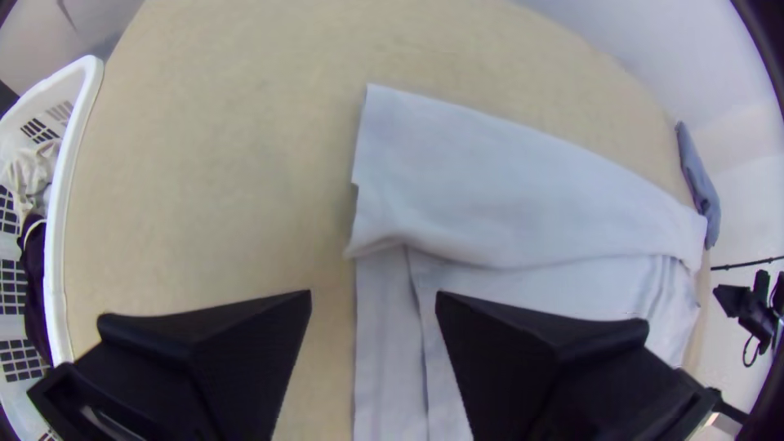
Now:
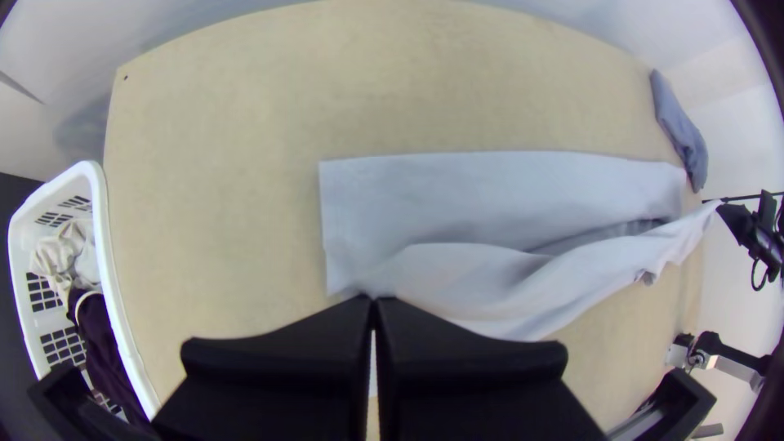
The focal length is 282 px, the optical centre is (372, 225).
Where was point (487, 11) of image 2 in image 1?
[544, 21]
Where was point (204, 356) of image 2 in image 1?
on the gripper
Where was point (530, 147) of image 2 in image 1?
[584, 150]
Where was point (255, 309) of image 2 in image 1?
[228, 261]
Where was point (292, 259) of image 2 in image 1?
[301, 200]
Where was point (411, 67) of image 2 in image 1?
[475, 39]
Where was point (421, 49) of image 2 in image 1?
[485, 29]
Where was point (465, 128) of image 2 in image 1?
[527, 110]
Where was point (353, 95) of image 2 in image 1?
[413, 43]
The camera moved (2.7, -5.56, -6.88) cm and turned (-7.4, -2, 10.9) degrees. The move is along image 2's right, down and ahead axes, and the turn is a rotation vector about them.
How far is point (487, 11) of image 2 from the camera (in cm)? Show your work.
Match in image 1: (544, 21)
Lens distortion: too large to triangulate
Estimated depth: about 26.7 cm
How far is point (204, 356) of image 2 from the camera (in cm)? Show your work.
Match in image 1: it moves with the camera, so can't triangulate
Estimated depth: about 3.9 cm
